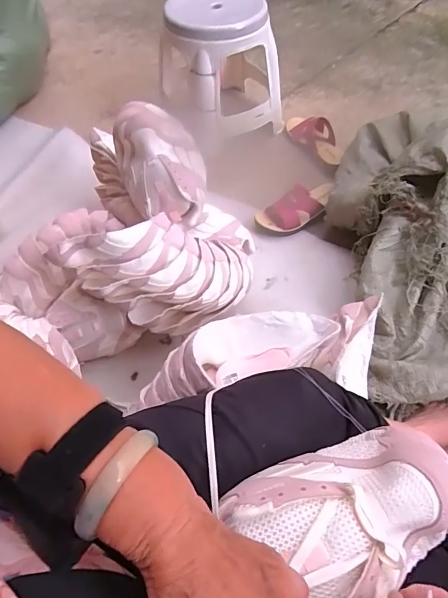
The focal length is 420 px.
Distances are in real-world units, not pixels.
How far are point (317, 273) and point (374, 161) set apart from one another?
27.2 cm

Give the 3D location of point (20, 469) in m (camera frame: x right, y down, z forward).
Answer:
(-0.113, 0.095, 0.233)

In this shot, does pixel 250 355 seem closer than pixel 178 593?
No

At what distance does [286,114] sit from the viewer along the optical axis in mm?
1227

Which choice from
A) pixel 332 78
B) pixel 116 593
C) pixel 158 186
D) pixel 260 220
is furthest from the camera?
pixel 332 78

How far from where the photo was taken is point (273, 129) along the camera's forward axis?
1.160 meters

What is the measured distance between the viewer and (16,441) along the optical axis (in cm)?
22.7

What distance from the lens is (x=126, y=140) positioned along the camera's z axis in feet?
2.485

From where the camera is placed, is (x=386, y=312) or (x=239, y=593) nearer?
(x=239, y=593)

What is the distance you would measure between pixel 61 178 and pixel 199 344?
78.1 centimetres

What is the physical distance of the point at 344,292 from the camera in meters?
0.884

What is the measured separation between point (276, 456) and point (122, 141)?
63.2 cm

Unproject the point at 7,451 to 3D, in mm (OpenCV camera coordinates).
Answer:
(-118, 83, 227)

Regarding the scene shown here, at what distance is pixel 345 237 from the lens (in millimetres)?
926

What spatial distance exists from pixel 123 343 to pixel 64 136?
663mm

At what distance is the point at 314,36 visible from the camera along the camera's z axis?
4.801 feet

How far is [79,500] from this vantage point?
0.226m

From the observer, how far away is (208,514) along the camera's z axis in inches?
9.94

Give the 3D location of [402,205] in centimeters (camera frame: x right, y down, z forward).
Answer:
(34.2, -17.8, 79.9)

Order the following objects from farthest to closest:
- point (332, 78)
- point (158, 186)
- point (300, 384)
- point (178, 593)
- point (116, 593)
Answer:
point (332, 78) → point (158, 186) → point (300, 384) → point (116, 593) → point (178, 593)

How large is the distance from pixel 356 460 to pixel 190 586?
0.621 feet

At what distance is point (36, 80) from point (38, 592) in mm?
1256

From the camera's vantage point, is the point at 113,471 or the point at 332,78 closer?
the point at 113,471
